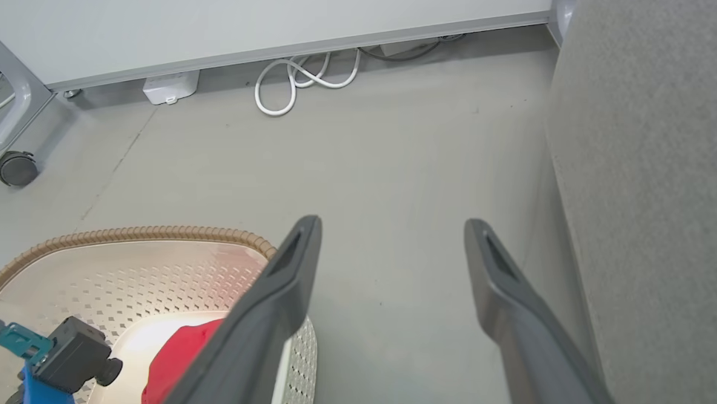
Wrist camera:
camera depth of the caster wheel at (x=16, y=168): 60.3 centimetres
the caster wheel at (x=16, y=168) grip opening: 6.6 centimetres
